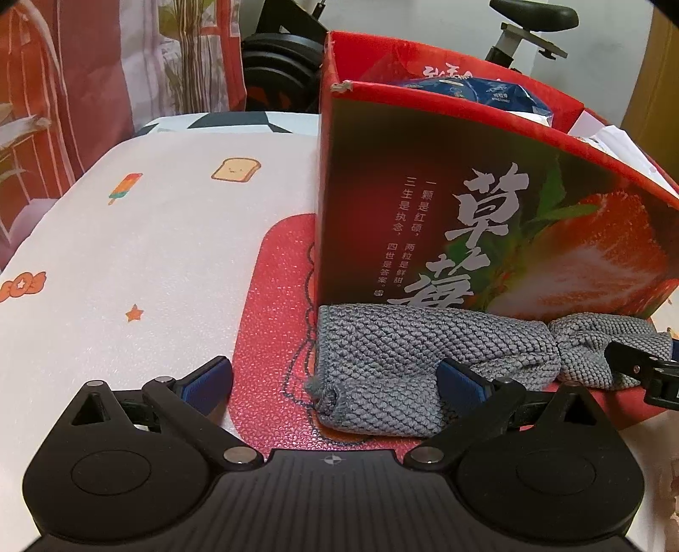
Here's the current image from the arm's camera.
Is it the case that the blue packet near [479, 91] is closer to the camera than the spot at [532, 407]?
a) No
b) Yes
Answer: a) No
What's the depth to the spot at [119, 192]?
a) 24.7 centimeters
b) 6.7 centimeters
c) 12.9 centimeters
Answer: a) 24.7 centimeters
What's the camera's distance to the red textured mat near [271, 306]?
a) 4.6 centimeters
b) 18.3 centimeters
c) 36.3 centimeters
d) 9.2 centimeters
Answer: b) 18.3 centimeters
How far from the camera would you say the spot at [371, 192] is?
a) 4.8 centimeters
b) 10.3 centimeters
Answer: b) 10.3 centimeters
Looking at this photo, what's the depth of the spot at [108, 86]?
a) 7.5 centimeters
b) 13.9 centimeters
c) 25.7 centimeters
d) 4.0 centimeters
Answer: c) 25.7 centimeters
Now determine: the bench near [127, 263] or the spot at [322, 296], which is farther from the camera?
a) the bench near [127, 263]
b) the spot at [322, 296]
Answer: a) the bench near [127, 263]
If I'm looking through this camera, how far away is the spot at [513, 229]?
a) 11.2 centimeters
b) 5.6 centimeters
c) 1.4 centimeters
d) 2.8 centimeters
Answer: a) 11.2 centimeters
